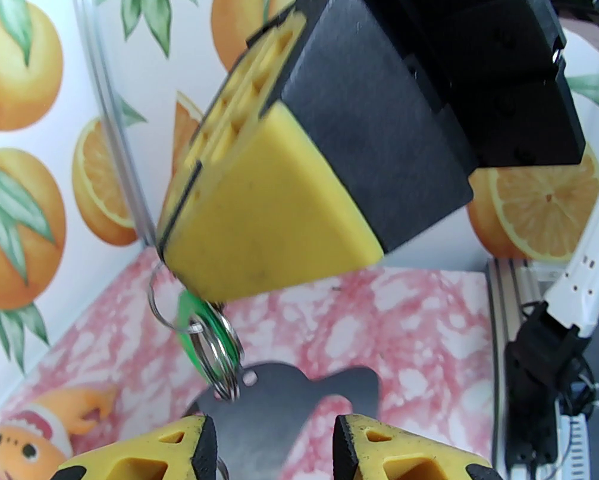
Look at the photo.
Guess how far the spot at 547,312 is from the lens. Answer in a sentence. The distance from the camera to the spot at 547,312 is 35.6 cm.
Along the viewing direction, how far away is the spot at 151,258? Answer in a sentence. The estimated depth of the spot at 151,258 from the camera is 81.8 cm.
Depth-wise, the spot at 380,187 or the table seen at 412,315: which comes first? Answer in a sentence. Comparing the spot at 380,187 and the table seen at 412,315, the smaller distance from the camera belongs to the spot at 380,187.
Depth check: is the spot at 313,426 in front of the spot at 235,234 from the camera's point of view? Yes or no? no
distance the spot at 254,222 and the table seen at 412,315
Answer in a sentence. The vector from the spot at 254,222 to the table seen at 412,315 has a length of 56.3 cm.
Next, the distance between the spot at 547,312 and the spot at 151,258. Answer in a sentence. The spot at 547,312 and the spot at 151,258 are 74.0 cm apart.
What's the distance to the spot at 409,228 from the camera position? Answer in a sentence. From where the picture was taken, the spot at 409,228 is about 7.9 cm away.
